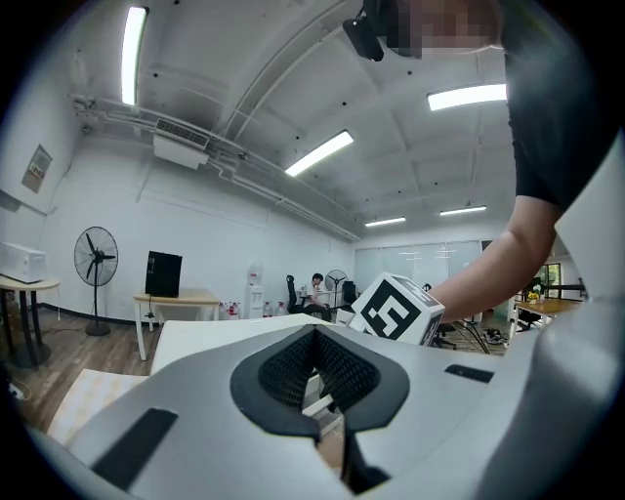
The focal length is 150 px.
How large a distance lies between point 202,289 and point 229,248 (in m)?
0.935

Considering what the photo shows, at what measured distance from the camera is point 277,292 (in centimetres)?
341.1

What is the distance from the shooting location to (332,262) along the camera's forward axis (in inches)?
192.62

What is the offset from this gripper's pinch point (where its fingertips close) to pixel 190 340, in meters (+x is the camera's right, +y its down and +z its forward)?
(-0.230, 0.111, 0.090)

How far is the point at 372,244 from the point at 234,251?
459.8 cm

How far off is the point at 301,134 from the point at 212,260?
9.504ft

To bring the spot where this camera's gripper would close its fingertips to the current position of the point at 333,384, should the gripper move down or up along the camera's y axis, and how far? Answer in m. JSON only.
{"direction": "down", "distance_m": 0.037}

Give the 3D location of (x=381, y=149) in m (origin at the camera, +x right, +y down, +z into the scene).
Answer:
(1.425, -2.085, 2.514)

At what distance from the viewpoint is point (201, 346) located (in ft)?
0.633

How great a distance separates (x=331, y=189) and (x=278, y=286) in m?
3.096

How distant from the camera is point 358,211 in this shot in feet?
16.054

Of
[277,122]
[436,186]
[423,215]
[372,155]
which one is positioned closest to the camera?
[277,122]

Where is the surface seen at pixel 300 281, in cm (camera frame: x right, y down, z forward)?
(-31.4, 82.7, 390.3)

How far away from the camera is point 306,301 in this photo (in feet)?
10.270

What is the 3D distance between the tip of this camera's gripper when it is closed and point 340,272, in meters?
4.972

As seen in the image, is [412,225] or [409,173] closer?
[409,173]

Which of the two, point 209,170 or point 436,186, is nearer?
point 209,170

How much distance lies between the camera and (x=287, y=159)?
3.012m

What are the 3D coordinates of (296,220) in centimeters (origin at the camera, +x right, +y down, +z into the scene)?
(-42.5, -84.5, 394.9)

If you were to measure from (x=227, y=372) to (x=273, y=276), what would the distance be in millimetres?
3467

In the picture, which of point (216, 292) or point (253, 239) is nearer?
point (216, 292)

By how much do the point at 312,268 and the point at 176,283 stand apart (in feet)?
10.905

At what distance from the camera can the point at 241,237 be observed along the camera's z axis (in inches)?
114.06

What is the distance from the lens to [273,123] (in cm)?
208.1

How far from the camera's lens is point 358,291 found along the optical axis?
5169mm

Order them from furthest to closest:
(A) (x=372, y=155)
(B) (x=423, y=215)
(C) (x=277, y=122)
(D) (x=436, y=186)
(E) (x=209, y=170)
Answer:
(B) (x=423, y=215) > (D) (x=436, y=186) > (A) (x=372, y=155) > (E) (x=209, y=170) > (C) (x=277, y=122)

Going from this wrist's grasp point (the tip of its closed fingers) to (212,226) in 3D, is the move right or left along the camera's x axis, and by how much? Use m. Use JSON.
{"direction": "left", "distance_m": 1.908}
